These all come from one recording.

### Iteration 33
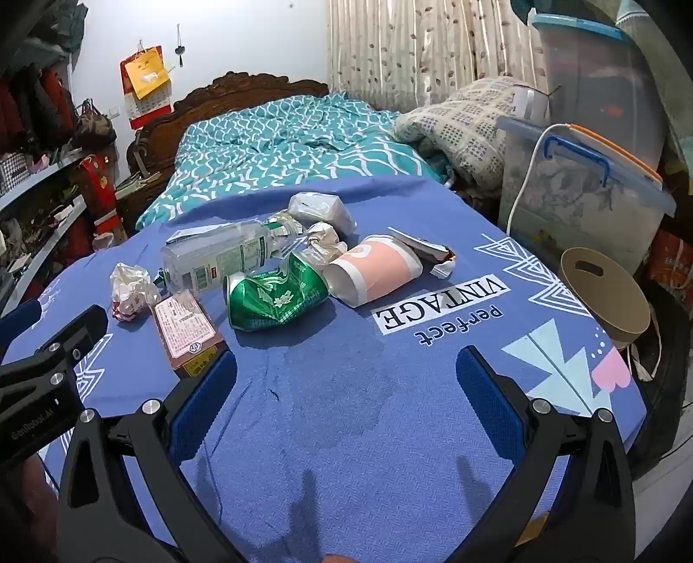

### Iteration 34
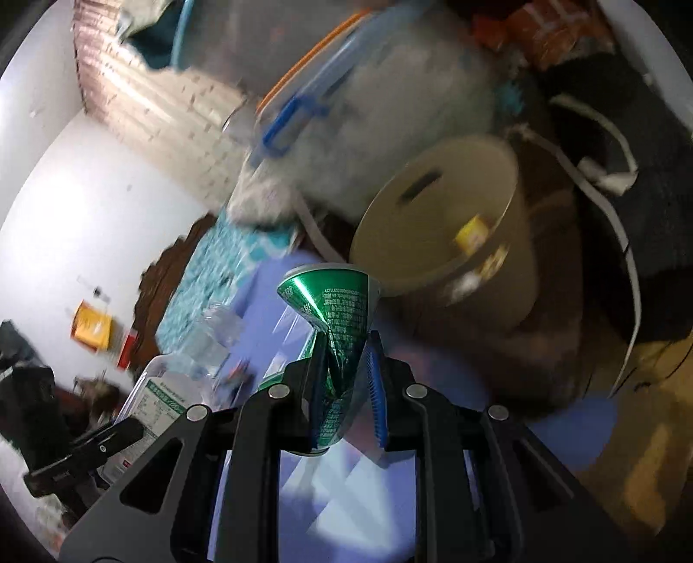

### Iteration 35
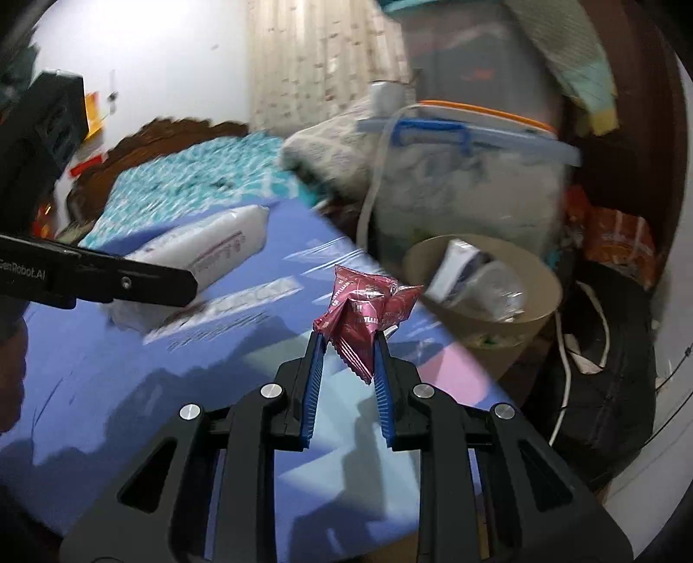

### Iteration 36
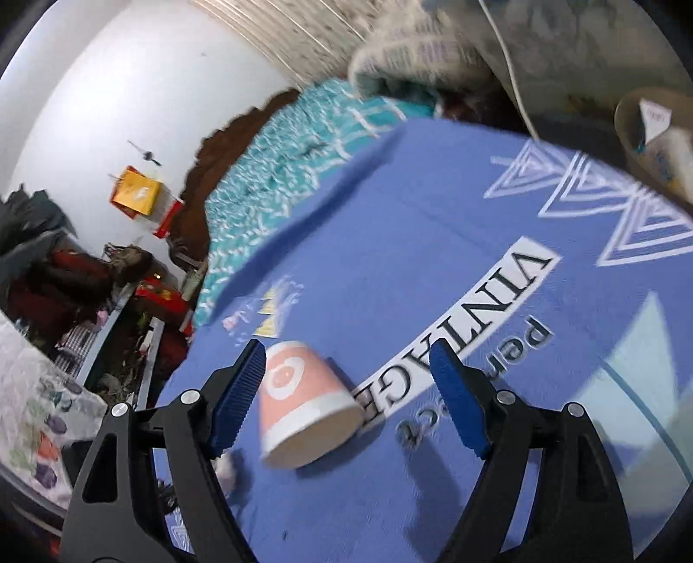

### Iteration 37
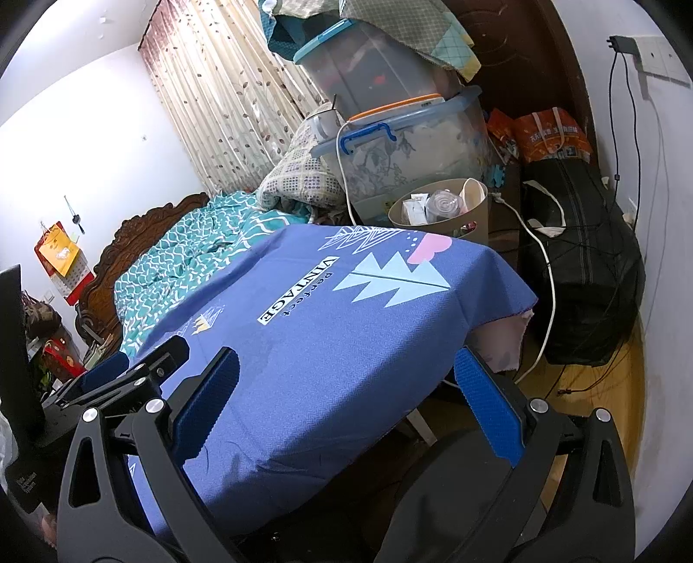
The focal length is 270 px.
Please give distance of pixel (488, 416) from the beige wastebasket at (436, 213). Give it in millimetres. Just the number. 417
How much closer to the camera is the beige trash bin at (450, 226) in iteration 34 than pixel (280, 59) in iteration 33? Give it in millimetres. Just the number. 1245
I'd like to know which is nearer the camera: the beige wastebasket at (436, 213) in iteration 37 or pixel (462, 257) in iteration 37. pixel (462, 257) in iteration 37
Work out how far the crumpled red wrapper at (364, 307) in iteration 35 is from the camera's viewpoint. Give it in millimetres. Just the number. 136
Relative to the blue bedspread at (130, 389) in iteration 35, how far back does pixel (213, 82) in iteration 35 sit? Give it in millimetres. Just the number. 1512
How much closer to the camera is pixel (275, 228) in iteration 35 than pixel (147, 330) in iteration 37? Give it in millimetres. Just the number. 216
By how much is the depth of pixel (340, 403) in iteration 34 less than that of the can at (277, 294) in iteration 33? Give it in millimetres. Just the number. 161
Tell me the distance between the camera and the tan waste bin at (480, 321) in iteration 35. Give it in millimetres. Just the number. 246
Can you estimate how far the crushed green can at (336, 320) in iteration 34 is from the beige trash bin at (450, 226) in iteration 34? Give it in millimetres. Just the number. 329
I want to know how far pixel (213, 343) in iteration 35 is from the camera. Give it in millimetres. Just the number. 211
